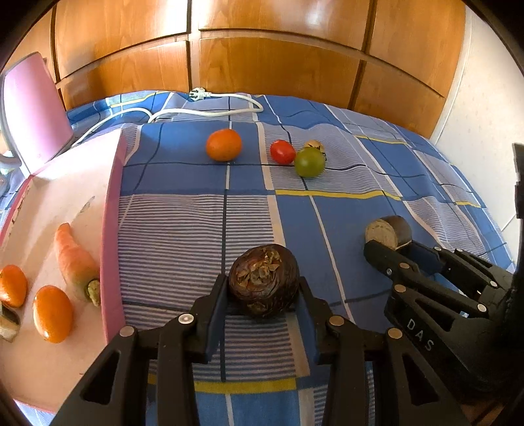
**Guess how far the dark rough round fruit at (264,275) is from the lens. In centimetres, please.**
10.1 cm

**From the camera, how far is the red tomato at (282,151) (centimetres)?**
20.3 cm

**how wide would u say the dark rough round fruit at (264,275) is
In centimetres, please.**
3.8 cm

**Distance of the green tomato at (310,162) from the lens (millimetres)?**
187 mm

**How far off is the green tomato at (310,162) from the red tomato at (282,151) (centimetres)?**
3.4 cm

